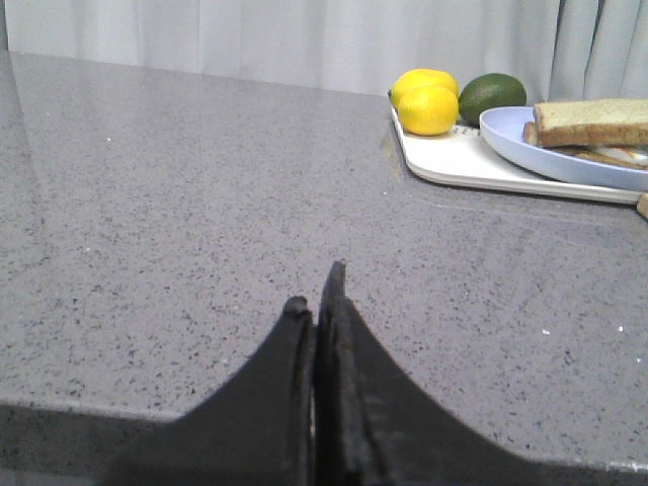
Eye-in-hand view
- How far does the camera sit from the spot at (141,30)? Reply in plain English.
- I'd say 73.5 centimetres.
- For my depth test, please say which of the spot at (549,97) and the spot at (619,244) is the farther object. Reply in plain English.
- The spot at (549,97) lies farther out.
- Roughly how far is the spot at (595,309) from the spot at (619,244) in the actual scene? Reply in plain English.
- ~10.7 centimetres
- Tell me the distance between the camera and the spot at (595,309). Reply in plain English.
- Its depth is about 28.3 centimetres.
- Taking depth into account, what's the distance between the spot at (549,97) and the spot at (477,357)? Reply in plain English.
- I'd say 64.1 centimetres.
